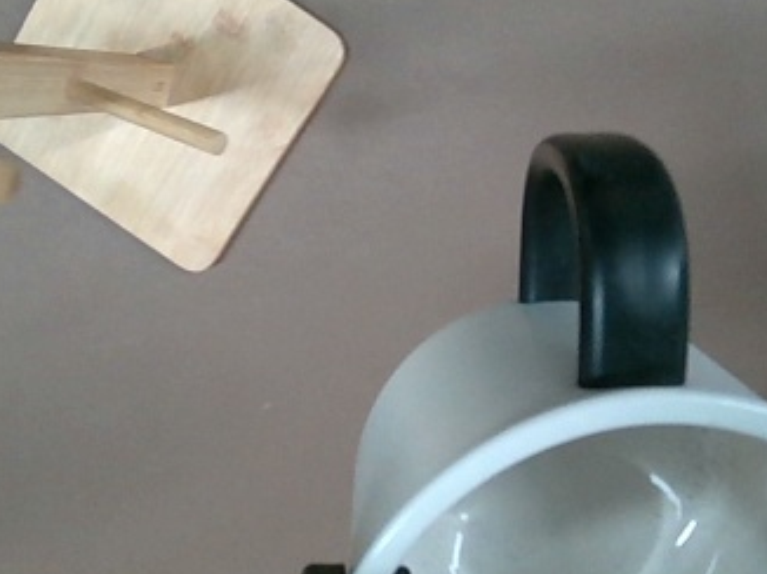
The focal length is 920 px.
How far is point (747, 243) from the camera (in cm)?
51.0
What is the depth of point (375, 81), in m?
0.509
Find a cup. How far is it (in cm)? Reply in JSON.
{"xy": [612, 523], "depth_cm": 20.9}
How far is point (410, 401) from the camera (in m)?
0.165
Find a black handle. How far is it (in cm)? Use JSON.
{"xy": [601, 217], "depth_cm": 12.9}
